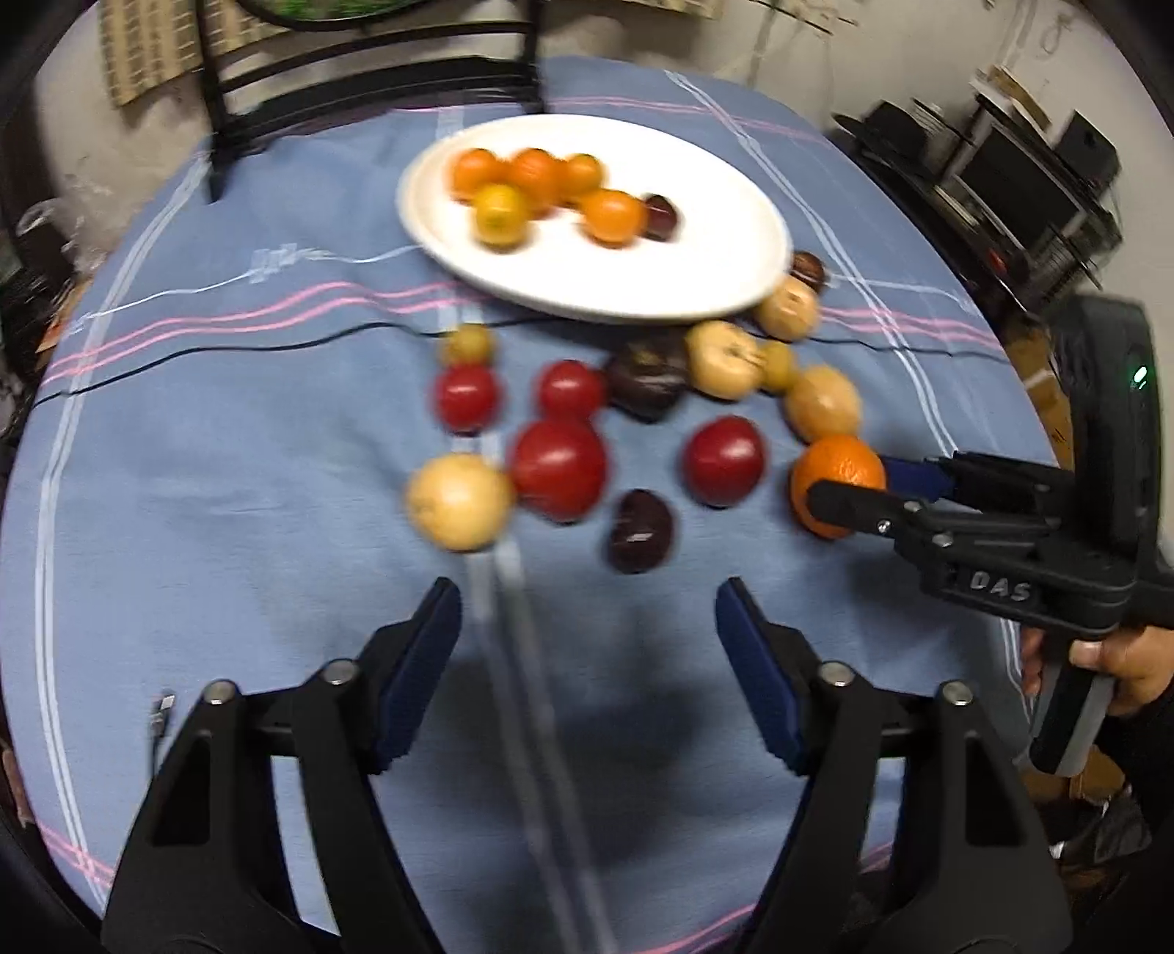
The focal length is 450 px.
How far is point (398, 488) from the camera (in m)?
0.182
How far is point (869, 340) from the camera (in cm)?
27.4
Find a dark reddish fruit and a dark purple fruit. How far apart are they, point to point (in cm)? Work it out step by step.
Dark reddish fruit: pixel (723, 461), depth ≈ 18.1 cm
Dark purple fruit: pixel (642, 534), depth ≈ 17.1 cm
Difference across the image ≈ 4.5 cm
Depth difference = 18.1 - 17.1 = 1.0 cm
Total distance = √(difference across the image² + depth difference²) = √(4.5² + 1.0²) = 4.6 cm
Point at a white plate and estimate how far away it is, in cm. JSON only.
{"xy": [727, 256], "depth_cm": 27.3}
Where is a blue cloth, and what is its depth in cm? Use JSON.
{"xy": [205, 518], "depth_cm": 15.7}
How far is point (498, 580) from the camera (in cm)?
17.2
